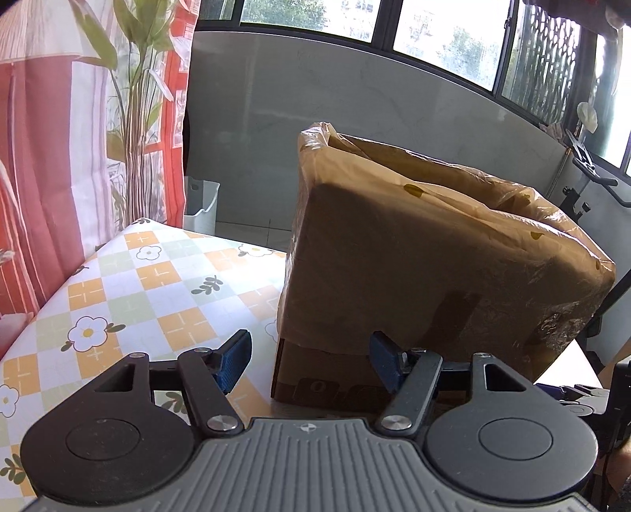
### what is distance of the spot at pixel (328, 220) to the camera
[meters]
0.154 m

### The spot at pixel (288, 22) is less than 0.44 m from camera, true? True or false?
False

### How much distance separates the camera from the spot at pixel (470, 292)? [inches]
6.8 in

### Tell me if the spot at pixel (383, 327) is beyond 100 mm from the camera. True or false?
True

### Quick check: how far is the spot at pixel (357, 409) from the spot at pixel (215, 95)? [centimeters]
137.3 cm

